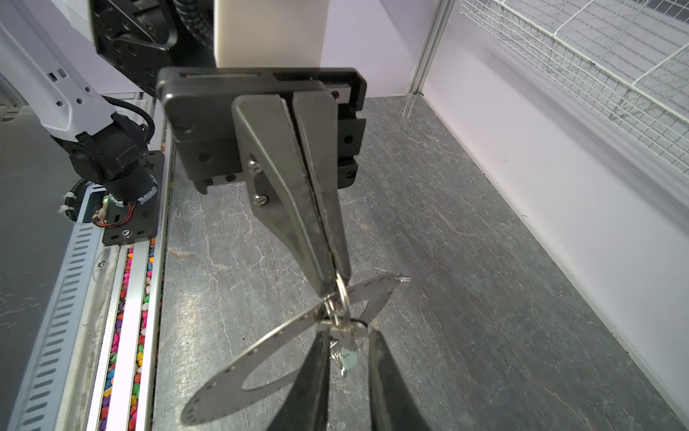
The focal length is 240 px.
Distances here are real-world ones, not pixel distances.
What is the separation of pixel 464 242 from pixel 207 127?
49.7 centimetres

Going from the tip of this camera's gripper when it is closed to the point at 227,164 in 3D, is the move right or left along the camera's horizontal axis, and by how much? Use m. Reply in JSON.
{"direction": "left", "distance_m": 0.064}

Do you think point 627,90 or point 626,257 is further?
point 626,257

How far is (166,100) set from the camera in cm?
9.4

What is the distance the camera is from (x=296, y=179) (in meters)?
0.10

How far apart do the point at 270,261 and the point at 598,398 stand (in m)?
0.55

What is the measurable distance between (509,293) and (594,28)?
44.9cm

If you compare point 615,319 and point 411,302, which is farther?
point 615,319

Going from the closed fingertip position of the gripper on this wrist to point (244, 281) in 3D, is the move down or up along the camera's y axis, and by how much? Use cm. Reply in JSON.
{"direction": "down", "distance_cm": 6.2}

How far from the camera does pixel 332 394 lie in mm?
322

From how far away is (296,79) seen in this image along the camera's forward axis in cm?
12.4

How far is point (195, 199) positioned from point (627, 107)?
2.157 ft

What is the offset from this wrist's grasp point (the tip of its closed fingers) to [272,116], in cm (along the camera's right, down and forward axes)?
(-3.1, -8.7, 0.9)

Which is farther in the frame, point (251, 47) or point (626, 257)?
point (626, 257)

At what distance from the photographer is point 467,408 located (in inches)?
13.17

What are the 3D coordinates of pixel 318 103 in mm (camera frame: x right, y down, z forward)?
(-14, -45, 113)

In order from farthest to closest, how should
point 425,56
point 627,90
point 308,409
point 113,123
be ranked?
point 425,56 > point 113,123 > point 627,90 > point 308,409

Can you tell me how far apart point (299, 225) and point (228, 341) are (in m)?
0.33

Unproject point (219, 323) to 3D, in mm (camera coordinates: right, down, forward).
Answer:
(-187, 157, 350)

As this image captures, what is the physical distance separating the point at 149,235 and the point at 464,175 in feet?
2.20

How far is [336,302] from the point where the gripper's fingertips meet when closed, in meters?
0.02

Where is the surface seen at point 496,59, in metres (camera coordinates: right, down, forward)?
(0.359, -0.335, 0.586)

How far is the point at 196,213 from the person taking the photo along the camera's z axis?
44.5 centimetres

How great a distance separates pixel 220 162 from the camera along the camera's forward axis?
0.421 ft

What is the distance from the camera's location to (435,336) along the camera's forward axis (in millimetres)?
382

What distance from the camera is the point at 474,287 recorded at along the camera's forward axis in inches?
17.31

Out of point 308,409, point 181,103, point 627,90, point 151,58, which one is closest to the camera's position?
point 308,409
